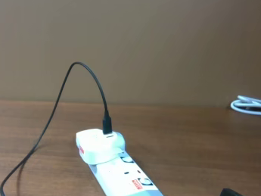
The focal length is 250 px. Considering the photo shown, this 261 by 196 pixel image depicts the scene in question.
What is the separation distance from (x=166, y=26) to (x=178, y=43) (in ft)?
0.165

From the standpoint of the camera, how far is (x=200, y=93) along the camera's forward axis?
2.192 feet

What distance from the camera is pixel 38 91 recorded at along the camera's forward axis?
0.630 meters

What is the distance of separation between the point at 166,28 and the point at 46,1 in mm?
284

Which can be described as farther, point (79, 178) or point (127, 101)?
point (127, 101)

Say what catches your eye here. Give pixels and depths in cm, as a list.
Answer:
- socket (120,175): 35.0 cm
- white adapter (101,144): 36.3 cm

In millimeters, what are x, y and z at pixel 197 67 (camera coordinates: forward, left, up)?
(640, -164, 74)

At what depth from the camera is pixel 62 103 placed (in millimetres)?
632

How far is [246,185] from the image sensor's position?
0.400m

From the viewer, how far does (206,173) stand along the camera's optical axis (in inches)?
16.42

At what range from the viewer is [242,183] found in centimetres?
40.3

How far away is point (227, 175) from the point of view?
41.7cm

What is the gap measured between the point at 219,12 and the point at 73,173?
1.560 ft

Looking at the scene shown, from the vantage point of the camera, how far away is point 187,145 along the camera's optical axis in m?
0.491

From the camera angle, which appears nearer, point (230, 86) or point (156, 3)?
point (156, 3)

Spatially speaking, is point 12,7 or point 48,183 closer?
point 48,183

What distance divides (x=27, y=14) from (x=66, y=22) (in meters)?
0.091

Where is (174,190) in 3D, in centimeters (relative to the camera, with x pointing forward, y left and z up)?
(36.8, -6.5, -13.8)
